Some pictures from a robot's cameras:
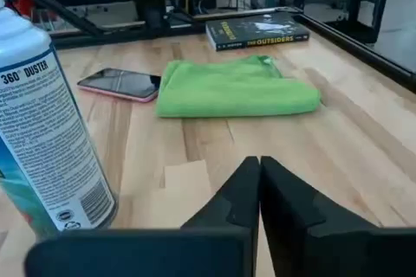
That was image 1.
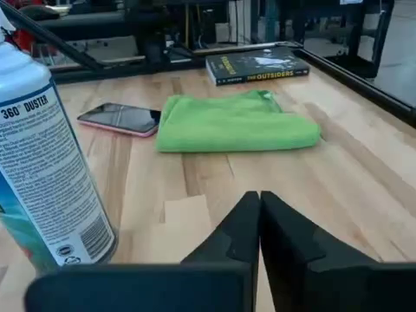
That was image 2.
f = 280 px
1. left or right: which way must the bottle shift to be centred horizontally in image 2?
right
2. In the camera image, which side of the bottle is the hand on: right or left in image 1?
right
